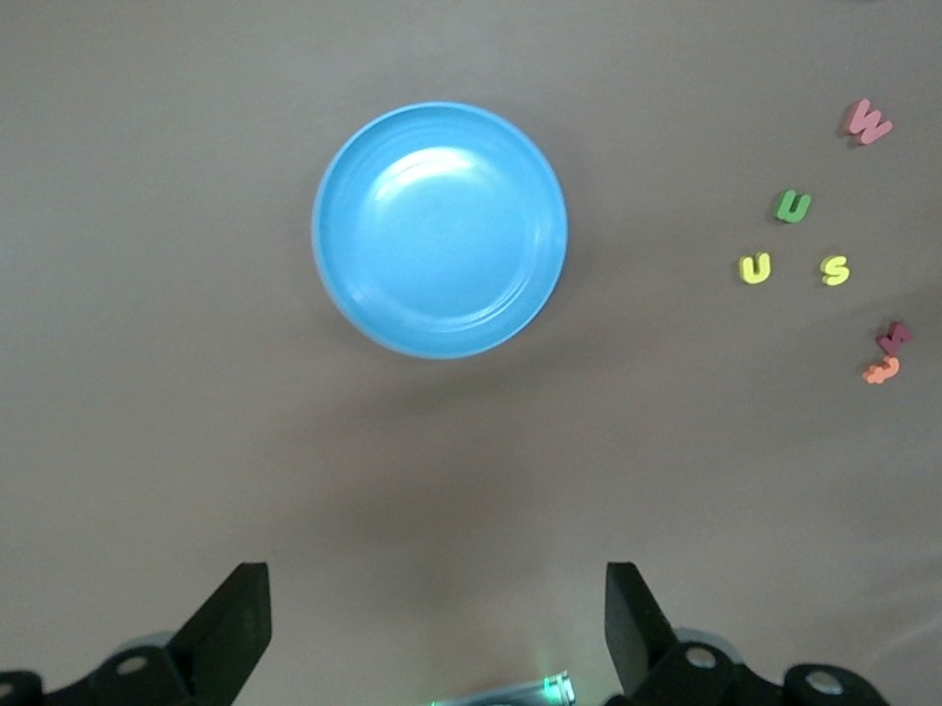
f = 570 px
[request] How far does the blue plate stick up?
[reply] 2.2 cm
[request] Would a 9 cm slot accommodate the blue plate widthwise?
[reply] No
